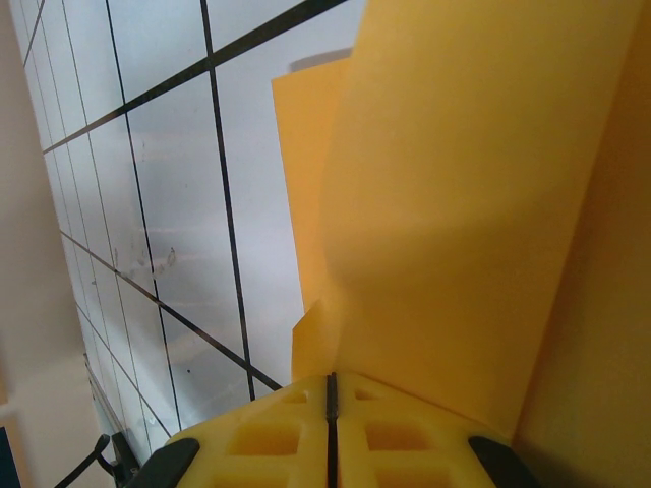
<question>Estimate the distance between the camera and pixel (280, 140). (in inches) Reply in plain English.</question>
<answer>3.9 in or so.</answer>
<question>Need depth of pixel (640, 249) from the camera. (in inches) Reply in plain English.</question>
<answer>1.8 in, roughly.</answer>
<question>Determine the distance from pixel (640, 249) to pixel (485, 146). (in inches) Reply in plain English.</question>
<answer>I get 0.9 in.</answer>
<question>Pixel (175, 454) and pixel (97, 304): distance? (in inches) Reply in plain English.</question>
<answer>They're about 15.5 in apart.</answer>
<question>Estimate the camera's range to pixel (97, 304). (in inches) Reply in plain English.</question>
<answer>Roughly 15.6 in.</answer>
<question>i need the depth for pixel (485, 146)
(in inches) Reply in plain English.</question>
<answer>Close to 2.2 in.</answer>
